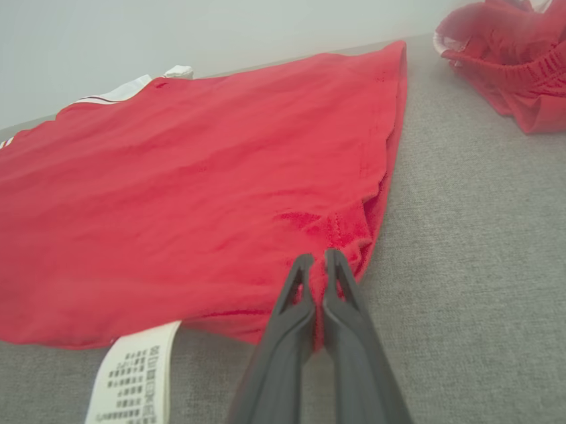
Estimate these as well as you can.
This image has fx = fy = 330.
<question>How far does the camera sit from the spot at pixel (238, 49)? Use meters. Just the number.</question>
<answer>0.62</answer>
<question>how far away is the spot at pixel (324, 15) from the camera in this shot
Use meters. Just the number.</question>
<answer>0.56</answer>
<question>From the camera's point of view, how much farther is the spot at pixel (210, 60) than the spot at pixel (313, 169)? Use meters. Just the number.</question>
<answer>0.43</answer>
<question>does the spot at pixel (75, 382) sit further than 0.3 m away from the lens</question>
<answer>no</answer>
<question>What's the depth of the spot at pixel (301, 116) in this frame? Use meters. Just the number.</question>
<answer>0.25</answer>
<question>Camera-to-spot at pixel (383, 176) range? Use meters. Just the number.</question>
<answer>0.19</answer>
